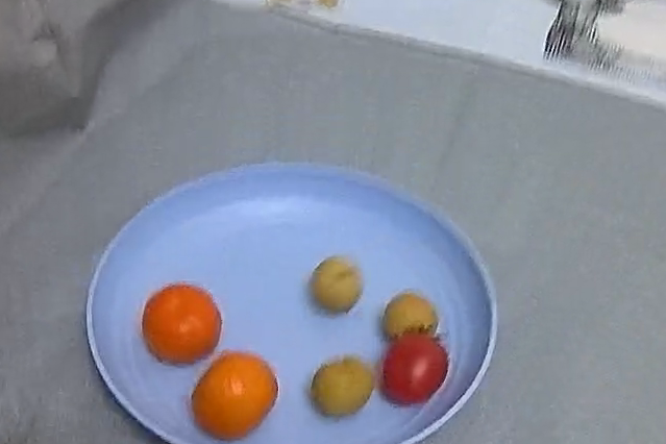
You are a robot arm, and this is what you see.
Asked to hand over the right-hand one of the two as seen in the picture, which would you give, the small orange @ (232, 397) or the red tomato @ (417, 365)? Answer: The red tomato.
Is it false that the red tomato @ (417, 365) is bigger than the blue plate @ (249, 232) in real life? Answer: Yes.
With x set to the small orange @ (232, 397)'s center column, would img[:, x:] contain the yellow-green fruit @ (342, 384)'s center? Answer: Yes.
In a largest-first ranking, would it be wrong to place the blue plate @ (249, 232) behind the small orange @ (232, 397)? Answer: Yes.
